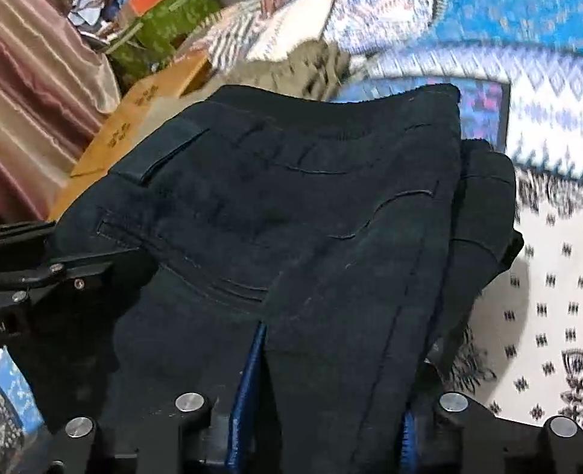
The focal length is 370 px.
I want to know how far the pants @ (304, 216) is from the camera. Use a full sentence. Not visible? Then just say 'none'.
The distance between the lens and the pants @ (304, 216) is 16.4 centimeters.
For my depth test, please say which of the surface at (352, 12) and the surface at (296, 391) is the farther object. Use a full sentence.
Ranking the surface at (352, 12) and the surface at (296, 391) by depth, the farther comes out as the surface at (352, 12).
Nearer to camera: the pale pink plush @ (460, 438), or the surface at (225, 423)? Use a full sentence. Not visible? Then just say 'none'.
none
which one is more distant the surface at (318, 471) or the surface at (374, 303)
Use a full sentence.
Depth comparison of the surface at (318, 471) and the surface at (374, 303): the farther is the surface at (374, 303).
